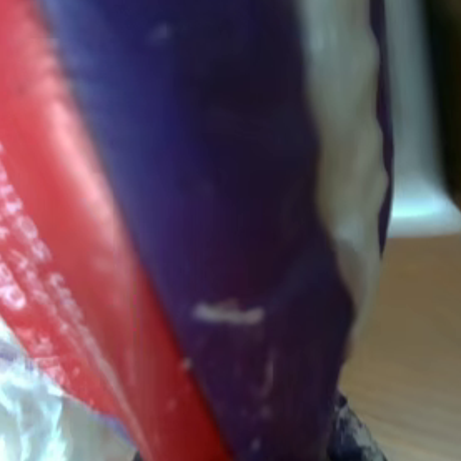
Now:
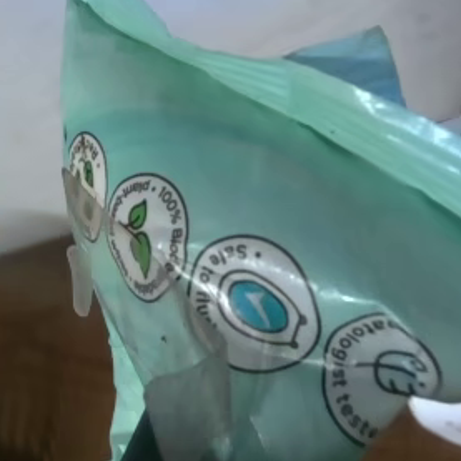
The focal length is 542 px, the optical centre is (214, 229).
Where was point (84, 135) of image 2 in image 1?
moved
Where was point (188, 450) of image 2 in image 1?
on the gripper
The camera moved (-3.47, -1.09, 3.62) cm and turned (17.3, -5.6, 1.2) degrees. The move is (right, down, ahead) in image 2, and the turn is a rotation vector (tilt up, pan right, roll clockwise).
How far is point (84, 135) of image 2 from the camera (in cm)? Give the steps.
Same point in image 1: it moved, so can't triangulate
Depth by eye ≈ 8.6 cm
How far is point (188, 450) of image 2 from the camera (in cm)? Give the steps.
Same point in image 1: it moves with the camera, so can't triangulate
Depth by eye ≈ 6.5 cm
